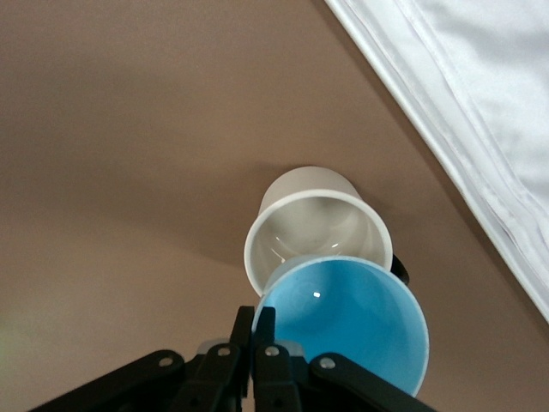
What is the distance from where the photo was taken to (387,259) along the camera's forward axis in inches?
8.47

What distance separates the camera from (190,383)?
3.65 inches

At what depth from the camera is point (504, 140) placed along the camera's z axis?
260 millimetres

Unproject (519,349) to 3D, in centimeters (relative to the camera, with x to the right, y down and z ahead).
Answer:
(24.5, 14.1, 33.3)

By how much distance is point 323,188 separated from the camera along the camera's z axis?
0.201 meters

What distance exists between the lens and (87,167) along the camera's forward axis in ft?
0.933

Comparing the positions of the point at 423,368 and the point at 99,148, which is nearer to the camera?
the point at 423,368

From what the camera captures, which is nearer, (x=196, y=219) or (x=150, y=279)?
(x=196, y=219)

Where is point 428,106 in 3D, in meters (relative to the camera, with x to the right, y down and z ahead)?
(0.115, -0.078, 0.252)

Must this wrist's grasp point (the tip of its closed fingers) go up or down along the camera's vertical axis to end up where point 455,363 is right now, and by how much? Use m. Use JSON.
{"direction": "down", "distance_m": 0.097}

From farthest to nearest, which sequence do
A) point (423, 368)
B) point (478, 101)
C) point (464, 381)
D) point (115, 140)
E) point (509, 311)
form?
point (464, 381) > point (509, 311) > point (115, 140) > point (478, 101) > point (423, 368)

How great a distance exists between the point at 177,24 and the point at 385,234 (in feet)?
0.697

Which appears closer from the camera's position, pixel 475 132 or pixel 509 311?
pixel 475 132

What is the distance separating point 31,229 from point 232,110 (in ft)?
0.726

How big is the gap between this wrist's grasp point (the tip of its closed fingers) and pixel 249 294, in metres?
0.161

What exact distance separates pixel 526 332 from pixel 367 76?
11.57 inches

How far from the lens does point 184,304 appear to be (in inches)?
12.97

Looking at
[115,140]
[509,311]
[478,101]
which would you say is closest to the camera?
[478,101]

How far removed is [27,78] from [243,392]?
0.287 meters

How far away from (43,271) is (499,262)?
432 millimetres

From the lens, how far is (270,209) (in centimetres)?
19.9

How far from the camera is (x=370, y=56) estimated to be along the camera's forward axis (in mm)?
240

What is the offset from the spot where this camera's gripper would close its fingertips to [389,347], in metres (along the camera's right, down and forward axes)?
(0.066, 0.006, 0.000)

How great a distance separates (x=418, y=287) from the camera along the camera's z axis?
0.312 m

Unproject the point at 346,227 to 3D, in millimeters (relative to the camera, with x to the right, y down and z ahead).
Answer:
(60, 15, 288)

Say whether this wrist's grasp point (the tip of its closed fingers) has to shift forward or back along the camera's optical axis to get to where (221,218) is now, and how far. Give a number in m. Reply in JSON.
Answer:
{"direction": "forward", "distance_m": 0.132}

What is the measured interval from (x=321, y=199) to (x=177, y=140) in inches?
5.09
